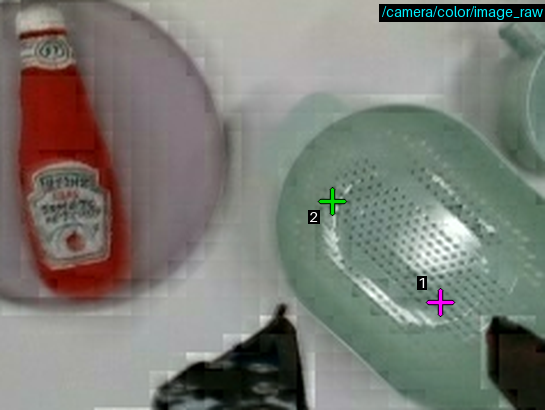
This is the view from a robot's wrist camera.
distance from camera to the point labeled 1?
545 mm

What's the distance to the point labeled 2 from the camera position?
545 mm

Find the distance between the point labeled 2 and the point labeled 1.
114 mm

